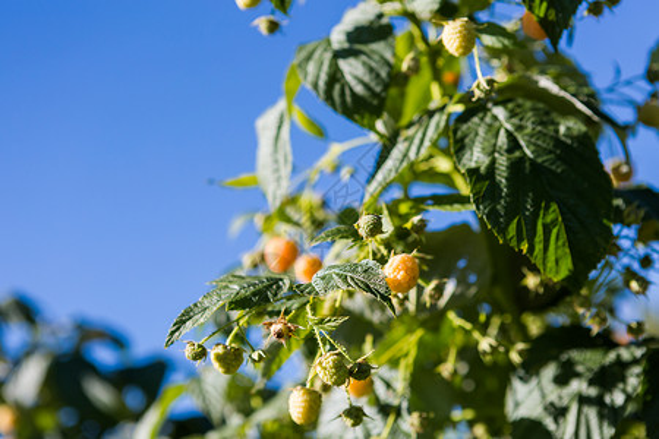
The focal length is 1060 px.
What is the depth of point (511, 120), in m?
0.57
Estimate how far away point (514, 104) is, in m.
0.59
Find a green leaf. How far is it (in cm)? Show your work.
Location: (538, 185)
Edge pixels: (481, 107), (595, 265)
Size in pixels = √((595 − 481)² + (265 − 107)²) = 195 px
Actual size ≈ 10.0 cm
Depth = focal length × actual size ÷ size in pixels = 1060 × 10.0 ÷ 195 = 54.4 cm
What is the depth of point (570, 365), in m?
0.63
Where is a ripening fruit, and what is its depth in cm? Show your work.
Location: (401, 272)
Edge pixels: (399, 291), (404, 253)
Size in pixels = √((404 − 399)² + (291 − 253)²) = 38 px
Actual size ≈ 1.8 cm
Depth = focal length × actual size ÷ size in pixels = 1060 × 1.8 ÷ 38 = 50.2 cm
